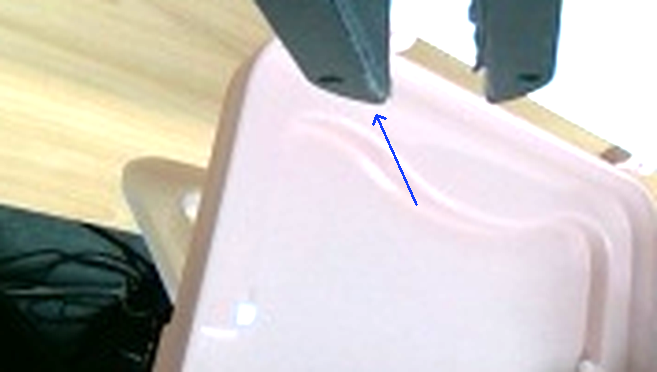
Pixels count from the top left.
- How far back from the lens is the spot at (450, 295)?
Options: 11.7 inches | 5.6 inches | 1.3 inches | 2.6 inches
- 11.7 inches
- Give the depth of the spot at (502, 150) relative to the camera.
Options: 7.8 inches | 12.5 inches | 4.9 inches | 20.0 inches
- 12.5 inches
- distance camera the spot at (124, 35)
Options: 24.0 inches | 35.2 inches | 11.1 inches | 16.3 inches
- 16.3 inches
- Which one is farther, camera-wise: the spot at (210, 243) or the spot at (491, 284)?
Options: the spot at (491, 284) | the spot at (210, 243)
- the spot at (491, 284)
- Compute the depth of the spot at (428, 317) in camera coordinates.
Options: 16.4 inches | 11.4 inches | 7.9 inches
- 11.4 inches
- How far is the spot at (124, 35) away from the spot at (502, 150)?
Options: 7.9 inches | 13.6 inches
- 7.9 inches
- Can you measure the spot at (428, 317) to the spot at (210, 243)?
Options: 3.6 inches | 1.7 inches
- 3.6 inches
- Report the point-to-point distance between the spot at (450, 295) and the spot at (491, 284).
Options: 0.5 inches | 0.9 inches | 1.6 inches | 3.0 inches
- 0.9 inches
